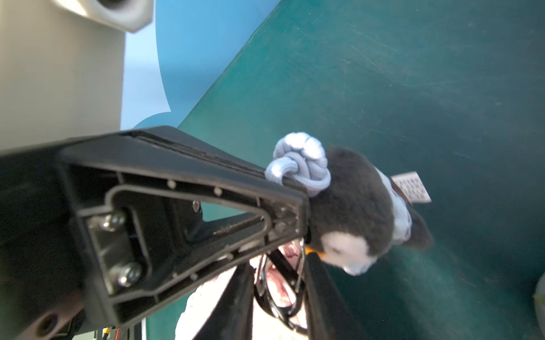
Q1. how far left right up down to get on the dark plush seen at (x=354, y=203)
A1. 3.9 centimetres to the right, 2.9 centimetres up

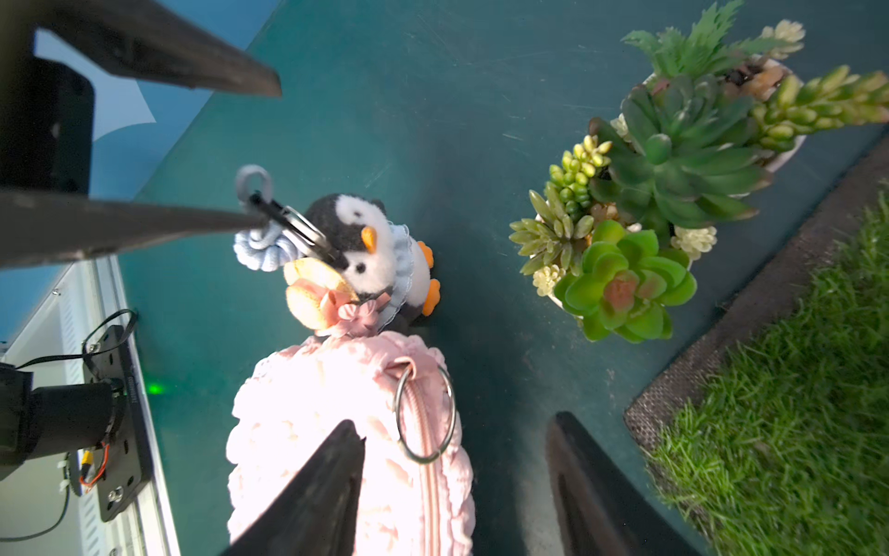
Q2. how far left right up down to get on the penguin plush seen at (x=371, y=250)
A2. 4.0 centimetres to the left, 2.0 centimetres up

